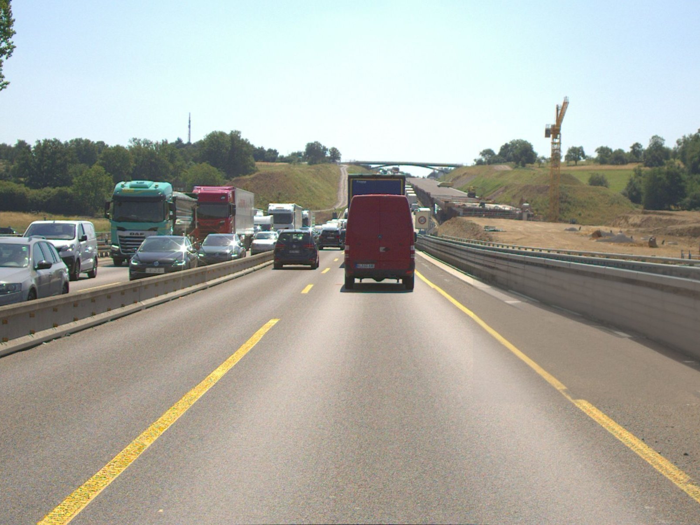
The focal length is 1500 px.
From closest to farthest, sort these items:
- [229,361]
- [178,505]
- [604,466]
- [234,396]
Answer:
[178,505] → [604,466] → [234,396] → [229,361]

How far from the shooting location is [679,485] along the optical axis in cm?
951

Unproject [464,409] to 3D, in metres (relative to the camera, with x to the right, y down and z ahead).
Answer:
(1.02, 1.30, 13.36)

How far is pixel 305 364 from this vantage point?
1773 cm

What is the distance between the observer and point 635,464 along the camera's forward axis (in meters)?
10.3

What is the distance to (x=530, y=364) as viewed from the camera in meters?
18.1

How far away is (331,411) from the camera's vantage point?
1304cm

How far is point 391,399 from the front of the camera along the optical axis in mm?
14120

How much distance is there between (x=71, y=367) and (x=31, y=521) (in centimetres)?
918

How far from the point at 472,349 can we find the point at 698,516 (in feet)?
38.7

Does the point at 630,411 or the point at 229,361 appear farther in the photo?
the point at 229,361

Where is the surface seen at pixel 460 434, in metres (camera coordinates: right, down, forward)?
(0.87, 1.34, 11.77)

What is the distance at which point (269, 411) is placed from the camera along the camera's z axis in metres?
13.1

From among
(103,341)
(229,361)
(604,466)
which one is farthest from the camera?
(103,341)

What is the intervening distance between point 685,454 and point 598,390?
440cm

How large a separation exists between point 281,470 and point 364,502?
1188 millimetres

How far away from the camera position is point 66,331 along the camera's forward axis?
836 inches

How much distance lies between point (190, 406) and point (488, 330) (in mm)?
11521

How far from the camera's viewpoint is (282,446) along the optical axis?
10915mm

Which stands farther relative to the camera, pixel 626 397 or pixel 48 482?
pixel 626 397

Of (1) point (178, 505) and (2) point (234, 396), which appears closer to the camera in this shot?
(1) point (178, 505)

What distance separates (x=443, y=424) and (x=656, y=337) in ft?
32.2

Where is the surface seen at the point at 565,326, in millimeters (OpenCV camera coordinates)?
(3633, 1078, 25337)
